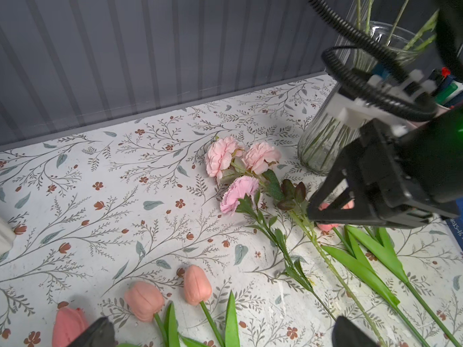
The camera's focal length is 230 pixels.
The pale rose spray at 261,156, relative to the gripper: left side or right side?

right

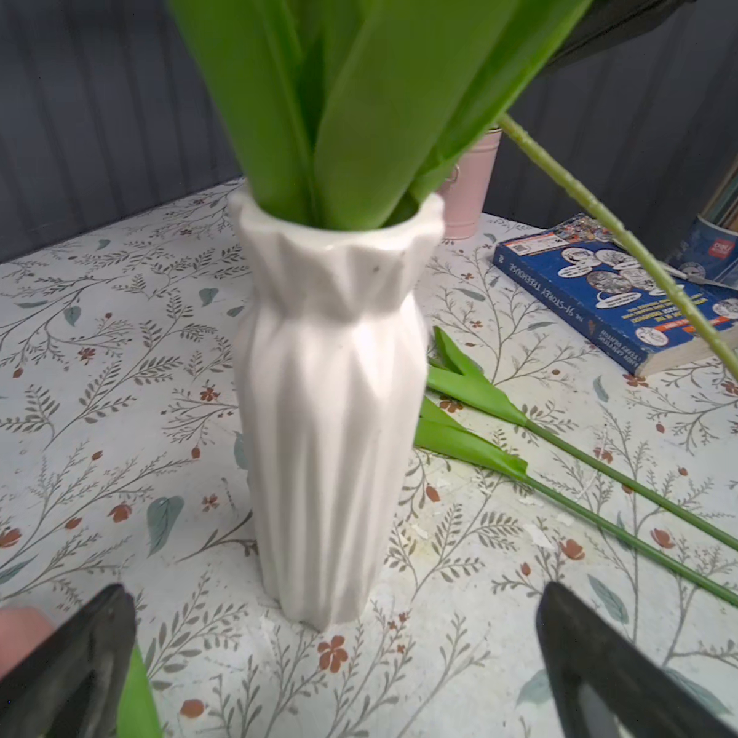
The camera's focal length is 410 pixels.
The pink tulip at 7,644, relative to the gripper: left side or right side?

left

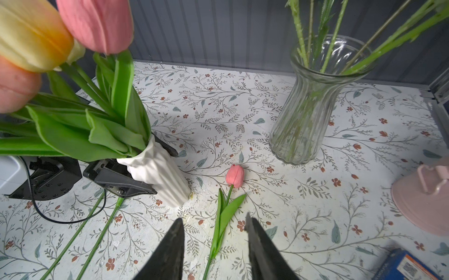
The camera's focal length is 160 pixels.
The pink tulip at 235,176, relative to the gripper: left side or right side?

right

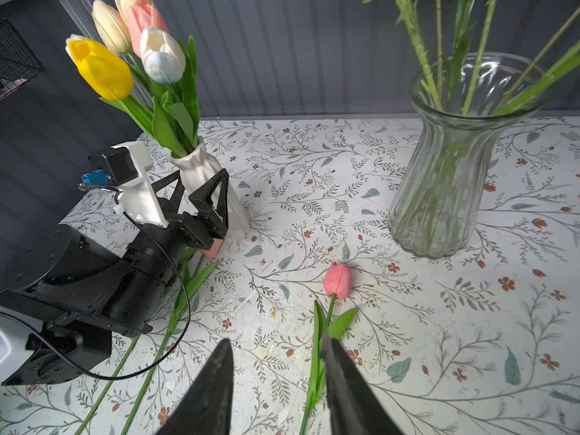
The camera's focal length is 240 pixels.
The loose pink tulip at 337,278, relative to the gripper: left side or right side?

right

